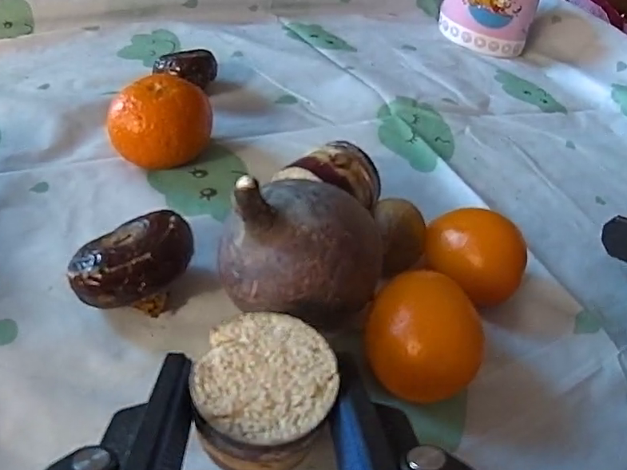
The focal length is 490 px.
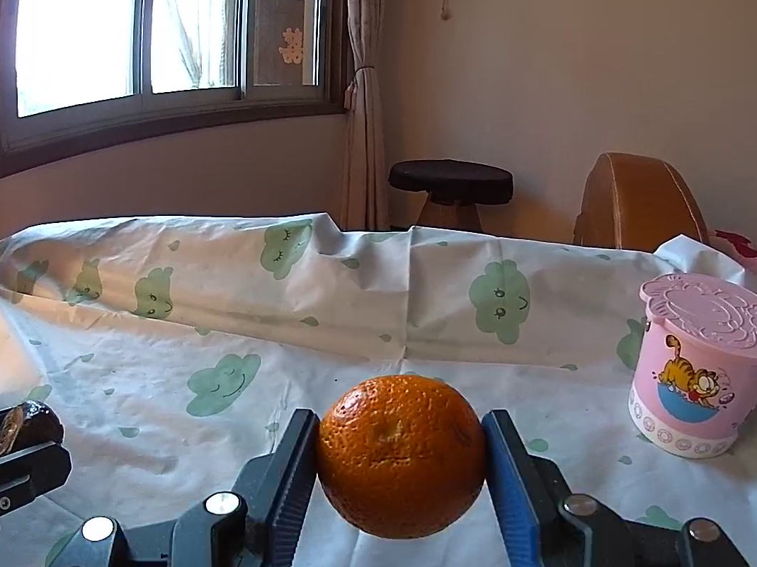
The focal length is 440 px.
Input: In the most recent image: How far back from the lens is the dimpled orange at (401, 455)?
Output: 3.8 inches.
